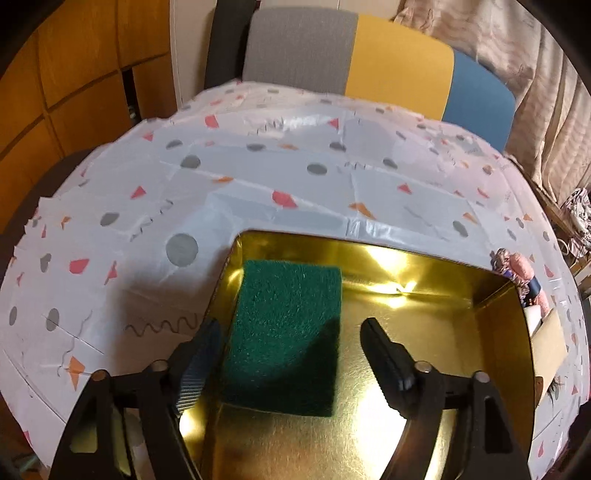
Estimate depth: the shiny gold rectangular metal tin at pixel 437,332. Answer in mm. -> Maybe 171 millimeters.
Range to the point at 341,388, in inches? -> It's 5.6 inches away.
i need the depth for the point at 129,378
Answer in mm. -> About 63 millimeters.
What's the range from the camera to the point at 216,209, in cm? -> I'd say 22.2 centimeters.
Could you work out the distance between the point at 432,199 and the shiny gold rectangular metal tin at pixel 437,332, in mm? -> It comes to 216 millimeters.
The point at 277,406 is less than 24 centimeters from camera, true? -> Yes.
